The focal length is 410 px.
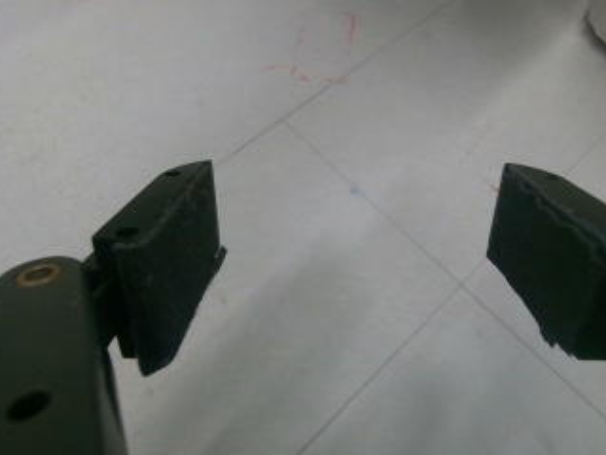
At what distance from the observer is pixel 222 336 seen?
13.2 cm

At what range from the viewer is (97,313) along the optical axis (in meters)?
0.07

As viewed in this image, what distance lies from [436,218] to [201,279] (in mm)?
88

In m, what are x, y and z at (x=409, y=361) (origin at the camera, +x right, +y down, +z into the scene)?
(0.033, 0.042, 0.126)

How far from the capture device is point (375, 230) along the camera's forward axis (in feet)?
0.48

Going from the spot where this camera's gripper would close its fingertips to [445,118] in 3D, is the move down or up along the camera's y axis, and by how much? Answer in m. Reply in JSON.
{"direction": "up", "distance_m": 0.040}

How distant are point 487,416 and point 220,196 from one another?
11.4 centimetres

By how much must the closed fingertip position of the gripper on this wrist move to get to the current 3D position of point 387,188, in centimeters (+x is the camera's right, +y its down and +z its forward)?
(2.0, -1.0, 4.5)

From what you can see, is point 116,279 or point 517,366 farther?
point 517,366

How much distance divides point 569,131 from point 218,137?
14.2 cm

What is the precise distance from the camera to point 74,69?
0.598ft

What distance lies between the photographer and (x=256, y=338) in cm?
13.1

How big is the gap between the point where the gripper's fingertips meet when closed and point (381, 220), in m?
0.04

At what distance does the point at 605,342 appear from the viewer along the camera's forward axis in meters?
0.07

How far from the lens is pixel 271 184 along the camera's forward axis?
15.5 centimetres

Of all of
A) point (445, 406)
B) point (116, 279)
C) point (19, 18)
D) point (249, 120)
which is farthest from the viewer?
point (19, 18)

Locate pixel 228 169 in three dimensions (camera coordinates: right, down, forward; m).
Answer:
(-0.028, -0.022, 0.158)

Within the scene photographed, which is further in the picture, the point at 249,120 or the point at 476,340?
the point at 249,120

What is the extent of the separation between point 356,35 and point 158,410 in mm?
169

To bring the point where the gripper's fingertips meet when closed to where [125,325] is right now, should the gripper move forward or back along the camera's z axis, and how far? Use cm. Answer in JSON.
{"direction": "back", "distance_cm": 2.6}

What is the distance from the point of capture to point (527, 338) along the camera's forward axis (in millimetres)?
127

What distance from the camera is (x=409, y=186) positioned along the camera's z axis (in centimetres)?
15.2

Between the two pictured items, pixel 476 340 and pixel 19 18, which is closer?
pixel 476 340

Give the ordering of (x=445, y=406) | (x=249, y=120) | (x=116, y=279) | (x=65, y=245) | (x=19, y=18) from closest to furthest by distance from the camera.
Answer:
(x=116, y=279)
(x=445, y=406)
(x=65, y=245)
(x=249, y=120)
(x=19, y=18)

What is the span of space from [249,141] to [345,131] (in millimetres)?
38

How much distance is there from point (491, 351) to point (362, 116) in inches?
3.94

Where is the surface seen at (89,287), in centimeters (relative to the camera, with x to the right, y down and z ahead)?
(-3.8, 1.1, 7.5)
